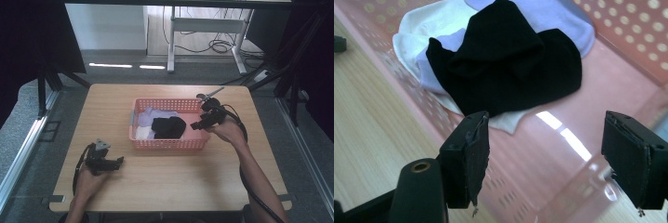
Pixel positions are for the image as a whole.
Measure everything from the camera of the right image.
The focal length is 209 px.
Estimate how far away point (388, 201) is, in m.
0.06
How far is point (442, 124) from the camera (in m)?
0.17
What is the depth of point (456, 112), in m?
0.22
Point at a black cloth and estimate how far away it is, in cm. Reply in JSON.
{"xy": [510, 64], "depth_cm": 20.2}
